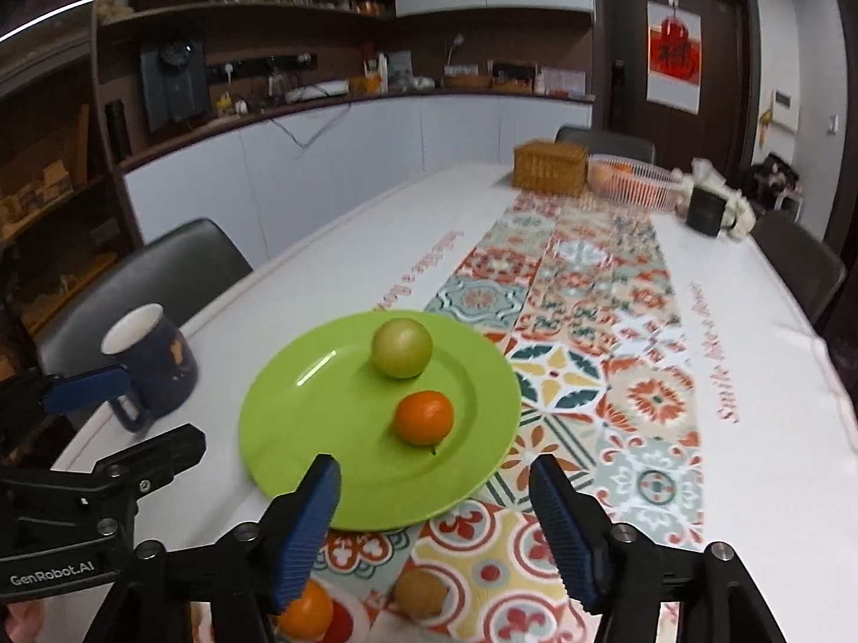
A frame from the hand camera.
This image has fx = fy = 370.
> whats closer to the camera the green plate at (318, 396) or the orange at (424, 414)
the orange
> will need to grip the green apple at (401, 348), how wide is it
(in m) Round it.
~0.05 m
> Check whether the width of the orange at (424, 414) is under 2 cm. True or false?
false
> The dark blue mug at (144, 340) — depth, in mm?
~248 mm
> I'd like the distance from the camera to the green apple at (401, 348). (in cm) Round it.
~29 cm
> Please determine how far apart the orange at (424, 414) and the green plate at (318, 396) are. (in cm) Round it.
~11 cm
